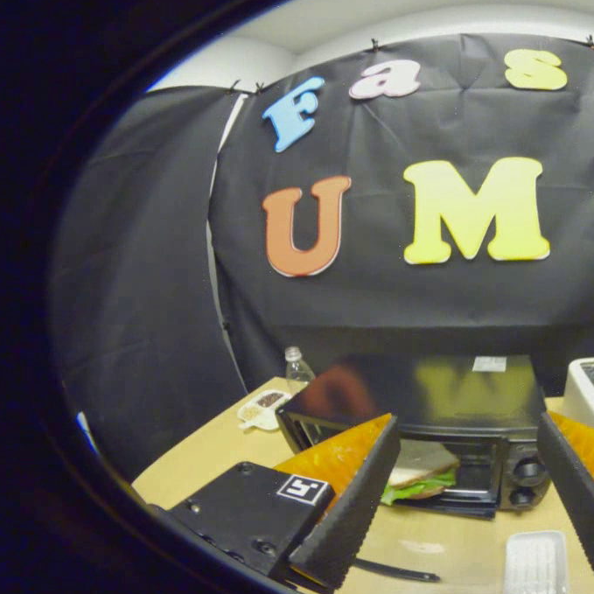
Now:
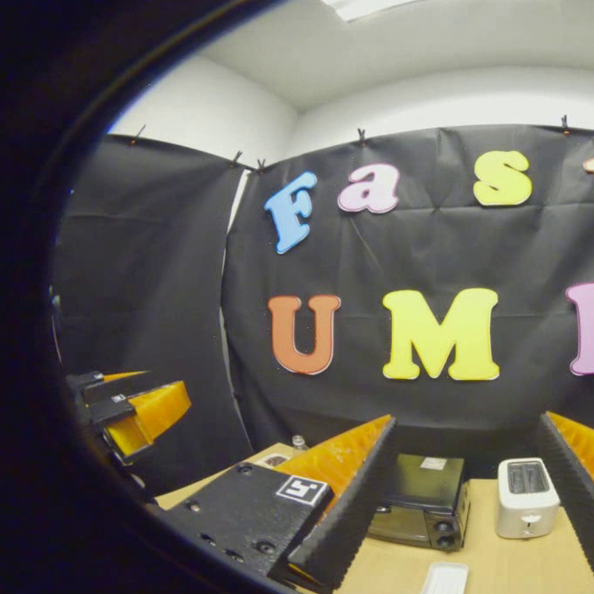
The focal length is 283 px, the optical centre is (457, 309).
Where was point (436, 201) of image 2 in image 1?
[463, 83]
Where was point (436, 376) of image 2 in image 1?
[473, 256]
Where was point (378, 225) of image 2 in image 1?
[397, 105]
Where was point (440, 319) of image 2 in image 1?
[475, 189]
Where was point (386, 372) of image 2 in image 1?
[408, 255]
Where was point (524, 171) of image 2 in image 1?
[557, 65]
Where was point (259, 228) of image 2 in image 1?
[255, 137]
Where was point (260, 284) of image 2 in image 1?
[254, 189]
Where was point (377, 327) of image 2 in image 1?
[397, 204]
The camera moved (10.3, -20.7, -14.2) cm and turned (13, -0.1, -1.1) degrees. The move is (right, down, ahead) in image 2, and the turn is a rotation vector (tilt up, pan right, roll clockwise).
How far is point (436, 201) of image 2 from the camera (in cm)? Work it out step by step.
In image 1: (463, 83)
Lens distortion: too large to triangulate
Depth: about 85.5 cm
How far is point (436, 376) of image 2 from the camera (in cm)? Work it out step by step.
In image 1: (473, 256)
Lens distortion: too large to triangulate
Depth: about 81.6 cm
